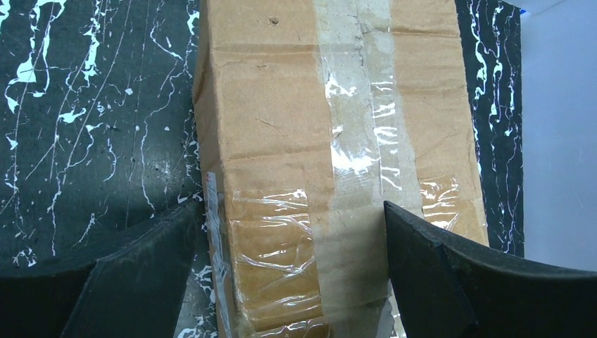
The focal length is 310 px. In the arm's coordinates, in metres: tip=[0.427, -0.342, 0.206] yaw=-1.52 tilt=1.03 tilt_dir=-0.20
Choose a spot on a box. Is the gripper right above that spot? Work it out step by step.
Box: at (334, 124)
Going straight down, the gripper lands at: (288, 208)
Gap right in the picture ≈ 0.009 m
Gap up in the picture ≈ 0.036 m
Picture right, in the arm's axes = (cos(yaw), sin(yaw)) = (cos(-1.52), sin(-1.52)) = (0.051, -0.999)
Picture up, in the arm's axes = (-sin(yaw), cos(yaw)) = (0.999, 0.051)
Move = gap right * picture right + gap up * picture up = 0.009 * (0.051, -0.999) + 0.036 * (0.999, 0.051) = (0.036, -0.007) m
New position = tip + move = (0.427, -0.342) + (0.036, -0.007) = (0.463, -0.349) m
Distance to move = sqrt(0.036^2 + (-0.007)^2) = 0.037 m
Lined up (within 0.02 m)? 0.037 >= 0.02, so no
